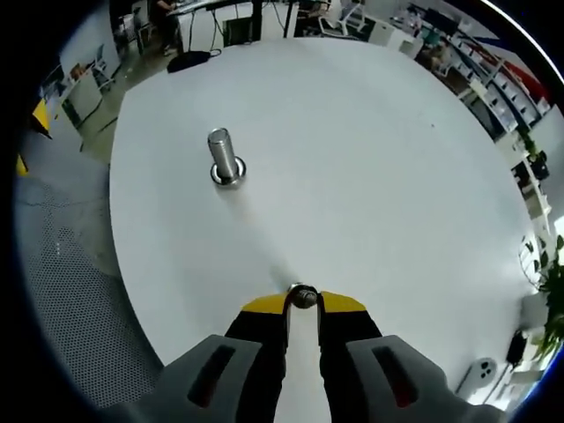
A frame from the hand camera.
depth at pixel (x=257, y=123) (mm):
223
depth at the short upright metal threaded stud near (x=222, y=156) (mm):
144
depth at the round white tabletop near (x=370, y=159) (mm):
225
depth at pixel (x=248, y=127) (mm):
218
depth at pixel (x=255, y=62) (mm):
298
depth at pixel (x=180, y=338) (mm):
121
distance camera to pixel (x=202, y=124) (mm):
213
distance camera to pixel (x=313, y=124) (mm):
234
